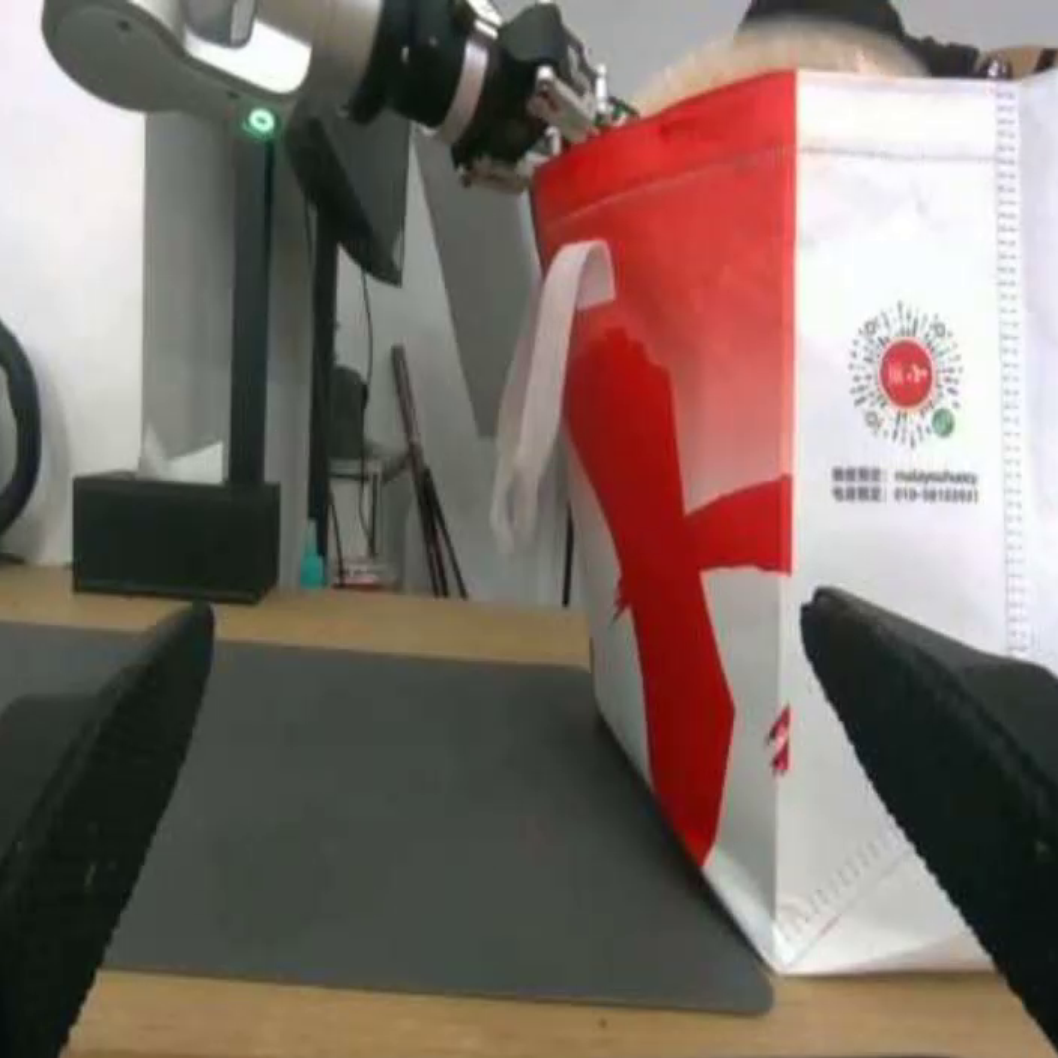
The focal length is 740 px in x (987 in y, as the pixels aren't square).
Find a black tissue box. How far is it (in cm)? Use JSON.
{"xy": [161, 538], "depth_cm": 79.1}
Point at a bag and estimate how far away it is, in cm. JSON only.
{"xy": [843, 343], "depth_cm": 29.8}
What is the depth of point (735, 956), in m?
0.315
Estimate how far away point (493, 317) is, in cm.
189.1
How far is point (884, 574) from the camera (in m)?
0.295
